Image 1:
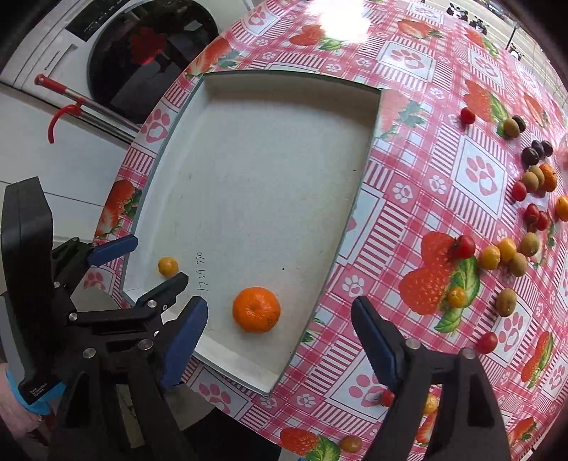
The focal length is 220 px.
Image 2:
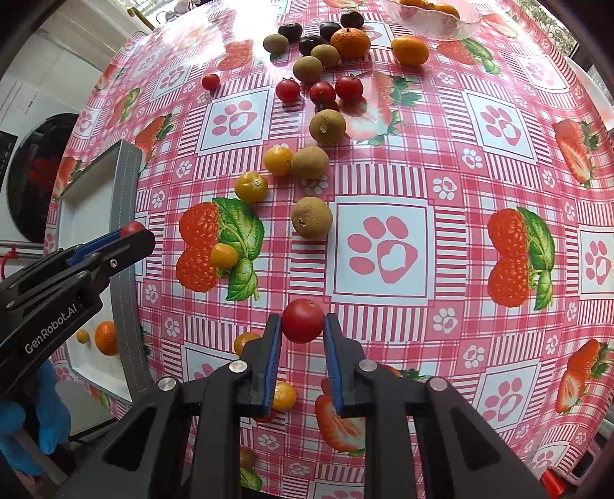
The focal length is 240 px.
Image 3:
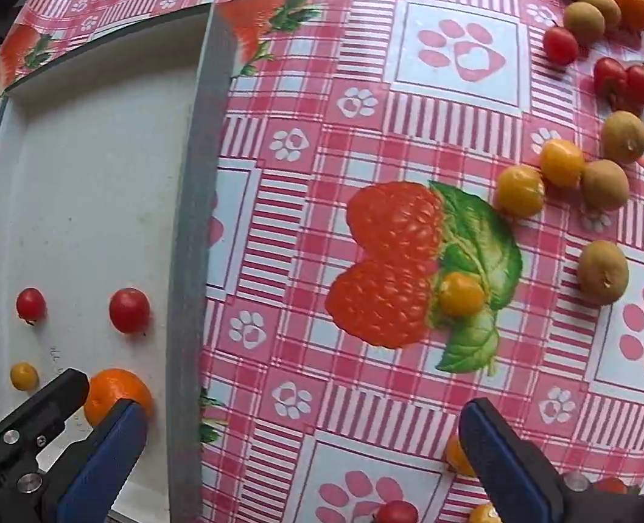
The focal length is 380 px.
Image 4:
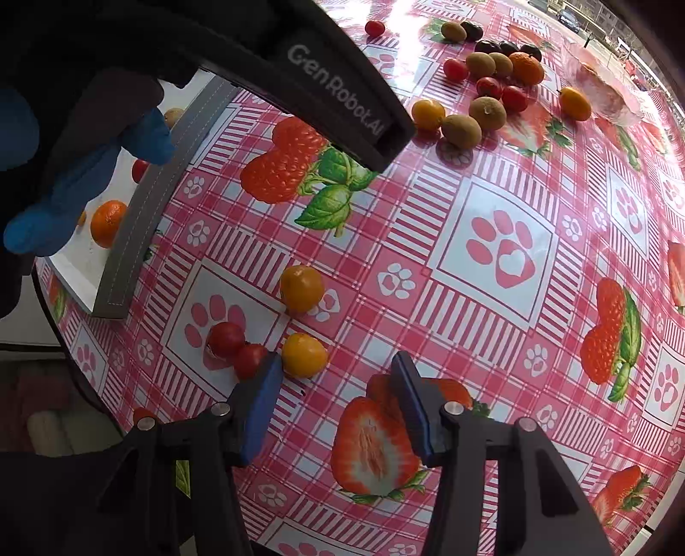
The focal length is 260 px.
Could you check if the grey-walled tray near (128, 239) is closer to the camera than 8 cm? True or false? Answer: False.
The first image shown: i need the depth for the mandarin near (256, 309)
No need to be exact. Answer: 19 cm.
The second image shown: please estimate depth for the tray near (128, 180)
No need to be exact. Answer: 20 cm.
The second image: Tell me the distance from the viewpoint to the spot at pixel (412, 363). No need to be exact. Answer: 14 cm.
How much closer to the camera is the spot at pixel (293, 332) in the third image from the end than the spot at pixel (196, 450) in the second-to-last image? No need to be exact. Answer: 6 cm.
